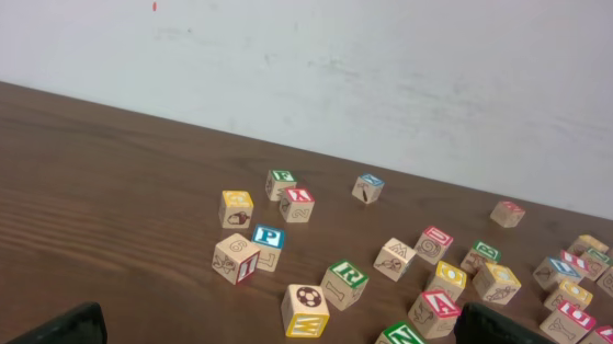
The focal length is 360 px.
Q: At what distance from the camera does the green-faced cube at <484, 253> appear?
A: Approximately 413 millimeters.
Q: Could you tell me the width of the plain-topped block at <396, 255>?
A: About 31 millimeters.
Q: Looking at this photo, what's the depth of the plain-topped block at <396, 255>?
A: About 370 millimeters from the camera.
